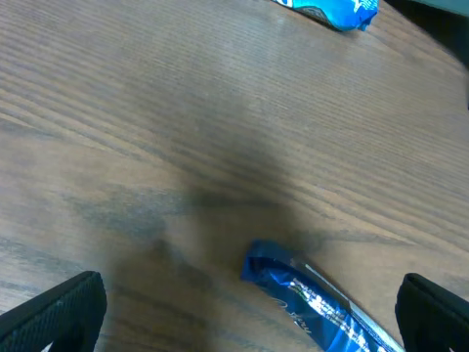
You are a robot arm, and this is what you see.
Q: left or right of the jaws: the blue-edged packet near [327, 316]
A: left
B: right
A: B: right
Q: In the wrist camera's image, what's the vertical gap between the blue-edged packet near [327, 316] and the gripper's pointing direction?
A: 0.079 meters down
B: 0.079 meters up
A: A: 0.079 meters down
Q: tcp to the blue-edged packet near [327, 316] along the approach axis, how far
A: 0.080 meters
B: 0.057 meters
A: B: 0.057 meters
